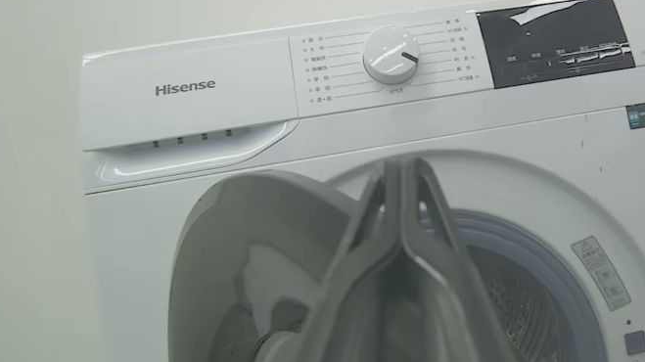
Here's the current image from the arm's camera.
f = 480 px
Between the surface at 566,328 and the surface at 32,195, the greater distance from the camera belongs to the surface at 32,195.
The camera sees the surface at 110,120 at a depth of 49.4 centimeters.
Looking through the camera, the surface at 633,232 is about 43.6 centimeters away.
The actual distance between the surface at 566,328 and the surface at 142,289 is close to 41.4 centimeters.
